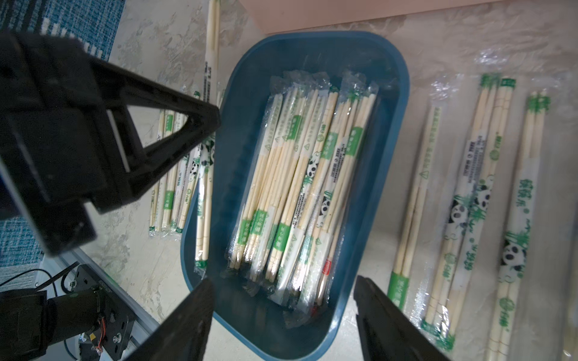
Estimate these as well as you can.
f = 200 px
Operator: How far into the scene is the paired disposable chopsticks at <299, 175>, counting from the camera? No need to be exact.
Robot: 221 millimetres
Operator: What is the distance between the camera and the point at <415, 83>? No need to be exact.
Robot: 193 millimetres
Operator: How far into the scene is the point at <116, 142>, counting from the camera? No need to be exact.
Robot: 88 millimetres
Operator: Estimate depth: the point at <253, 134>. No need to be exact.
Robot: 246 millimetres
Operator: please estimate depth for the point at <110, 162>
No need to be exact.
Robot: 85 millimetres
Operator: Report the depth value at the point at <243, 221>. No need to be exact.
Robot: 233 millimetres
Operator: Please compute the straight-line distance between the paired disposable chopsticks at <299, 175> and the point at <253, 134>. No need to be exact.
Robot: 76 millimetres
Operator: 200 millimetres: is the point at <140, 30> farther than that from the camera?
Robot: Yes
